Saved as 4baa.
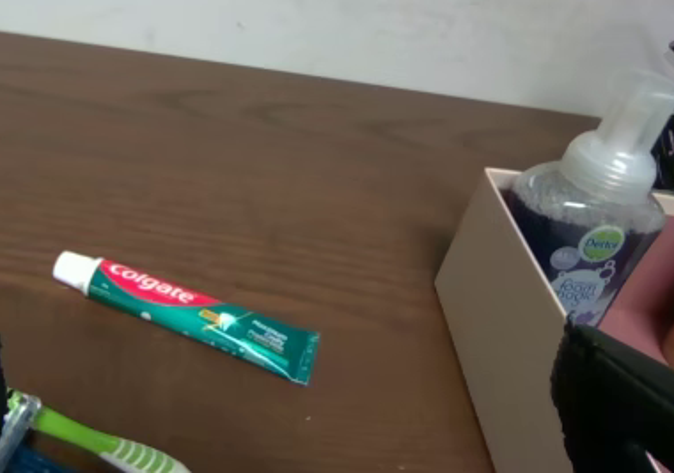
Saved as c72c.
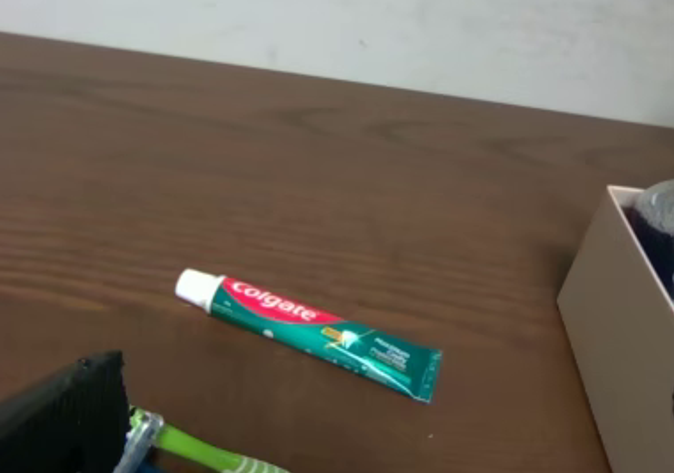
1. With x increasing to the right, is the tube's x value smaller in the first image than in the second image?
yes
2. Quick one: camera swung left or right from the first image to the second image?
left
